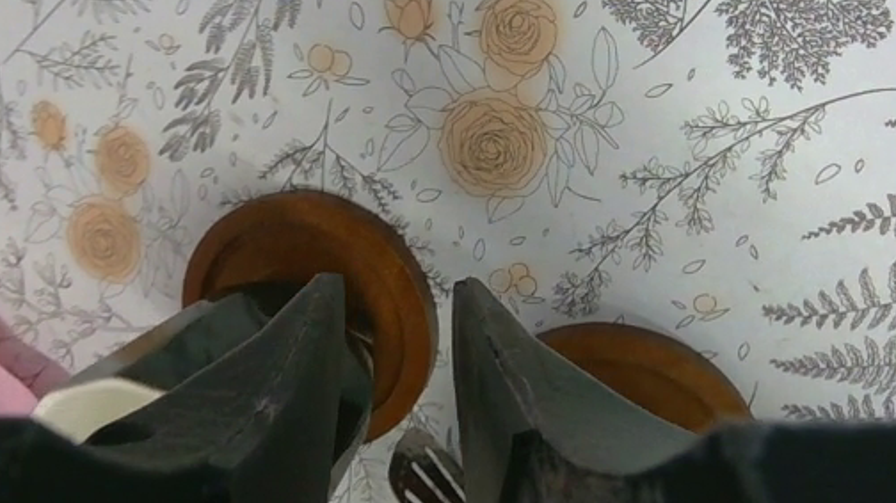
Lateral offset direction of the brown disc at pixel (x=301, y=233) relative to the TCP: left or right?
Answer: left
The brown disc at pixel (x=301, y=233) — how far ahead of the fingertips along the approach axis? I need it in cm. Number only.
Answer: 9.9
